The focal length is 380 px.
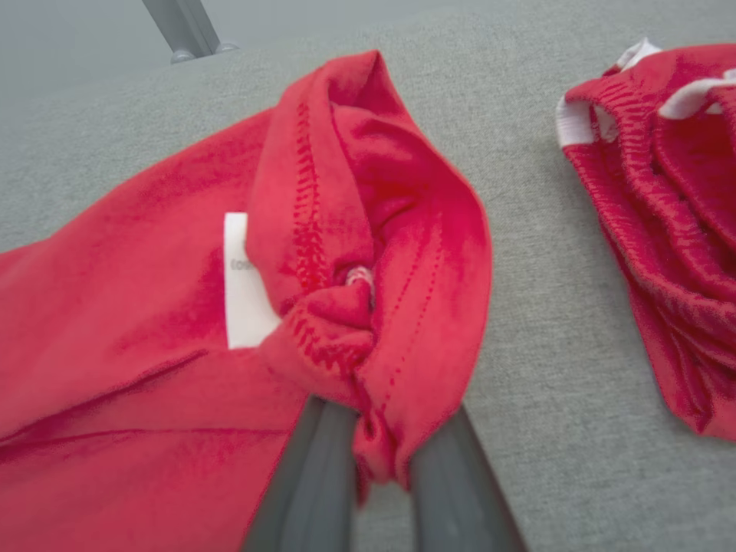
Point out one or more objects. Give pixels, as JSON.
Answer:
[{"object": "white label", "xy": [243, 284]}]

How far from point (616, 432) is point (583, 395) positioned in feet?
0.043

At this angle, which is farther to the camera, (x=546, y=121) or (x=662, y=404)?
(x=546, y=121)

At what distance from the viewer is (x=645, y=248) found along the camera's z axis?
0.120 m

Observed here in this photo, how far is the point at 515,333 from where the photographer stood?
12.8cm

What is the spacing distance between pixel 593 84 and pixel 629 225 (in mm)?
54

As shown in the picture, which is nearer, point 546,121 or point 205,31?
point 546,121

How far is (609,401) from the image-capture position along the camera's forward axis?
115mm

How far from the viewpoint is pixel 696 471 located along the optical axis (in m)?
0.104

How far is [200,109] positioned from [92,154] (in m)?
0.066

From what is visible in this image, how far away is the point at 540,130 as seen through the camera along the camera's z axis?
17.3 centimetres

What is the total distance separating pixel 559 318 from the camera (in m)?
0.129

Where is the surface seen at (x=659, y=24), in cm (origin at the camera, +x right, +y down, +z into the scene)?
(17.3, -14.9, 21.4)

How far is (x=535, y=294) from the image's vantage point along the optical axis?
13.3 centimetres

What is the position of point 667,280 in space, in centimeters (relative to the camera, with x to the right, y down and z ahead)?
(8.8, 0.1, 10.9)

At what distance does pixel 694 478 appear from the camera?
103 millimetres

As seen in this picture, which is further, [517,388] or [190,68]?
[190,68]

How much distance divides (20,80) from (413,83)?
26.34 inches
